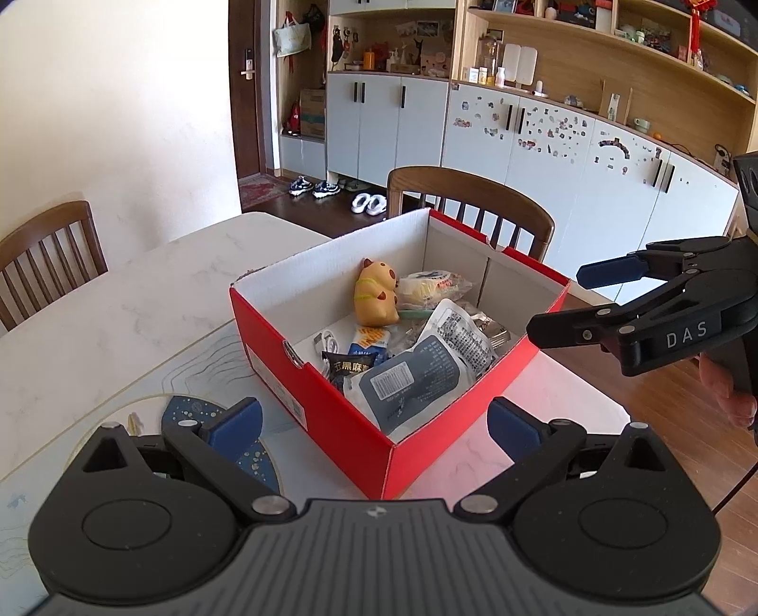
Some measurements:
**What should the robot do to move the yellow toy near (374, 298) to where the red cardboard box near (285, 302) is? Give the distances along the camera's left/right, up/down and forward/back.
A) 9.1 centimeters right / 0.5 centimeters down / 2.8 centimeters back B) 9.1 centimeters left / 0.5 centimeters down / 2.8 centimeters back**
B

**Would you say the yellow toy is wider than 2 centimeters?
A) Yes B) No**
A

